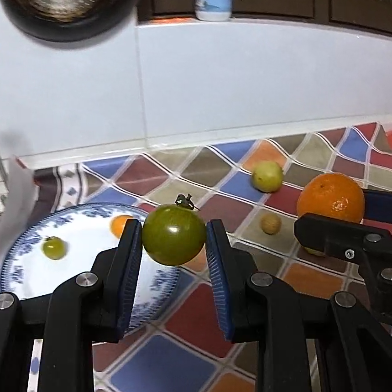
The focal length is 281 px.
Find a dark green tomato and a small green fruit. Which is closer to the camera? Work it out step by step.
Dark green tomato: pixel (173, 234), depth ≈ 11.2 cm
Small green fruit: pixel (53, 248), depth ≈ 30.0 cm
Comparison: 11.2 < 30.0
Closer: dark green tomato
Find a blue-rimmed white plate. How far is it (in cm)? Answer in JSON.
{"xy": [17, 268], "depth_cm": 28.1}
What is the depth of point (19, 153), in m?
0.435
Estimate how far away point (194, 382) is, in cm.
17.7
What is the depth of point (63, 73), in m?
0.391
